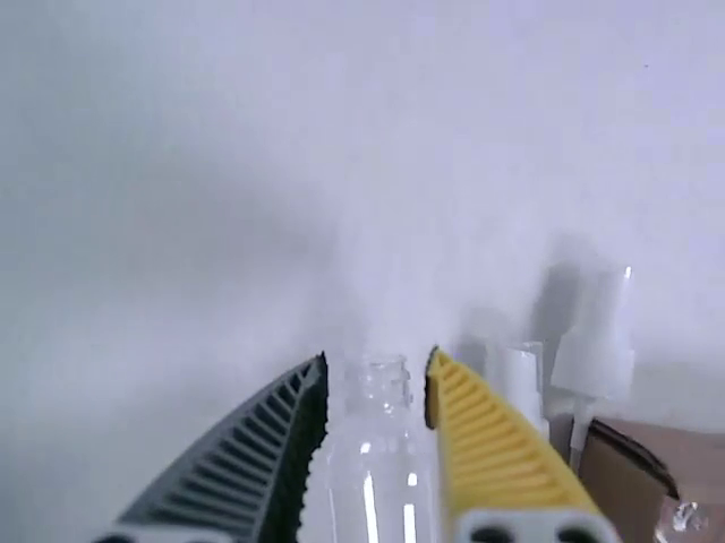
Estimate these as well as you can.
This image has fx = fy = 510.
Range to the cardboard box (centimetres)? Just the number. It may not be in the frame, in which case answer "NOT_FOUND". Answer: 14.8
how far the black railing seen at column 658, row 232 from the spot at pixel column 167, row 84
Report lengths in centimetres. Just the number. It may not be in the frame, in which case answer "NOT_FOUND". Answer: NOT_FOUND
